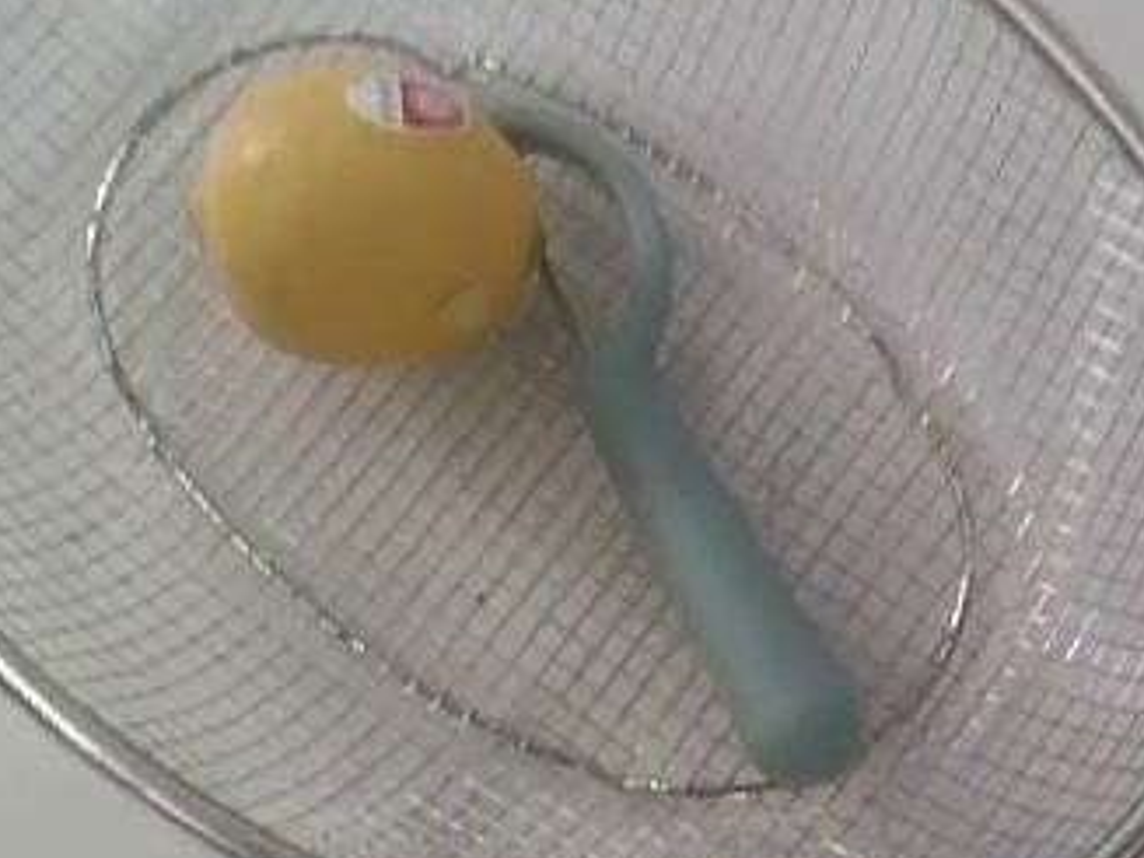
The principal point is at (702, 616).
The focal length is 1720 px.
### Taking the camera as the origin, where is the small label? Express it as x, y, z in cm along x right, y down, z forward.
[-5.4, -9.3, 30.9]

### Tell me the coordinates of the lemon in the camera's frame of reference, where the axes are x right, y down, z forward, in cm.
[-5.9, -7.1, 30.8]

